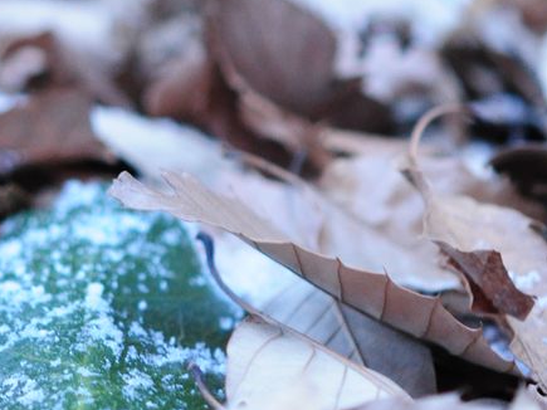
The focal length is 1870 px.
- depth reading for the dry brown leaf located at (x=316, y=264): 286 mm.
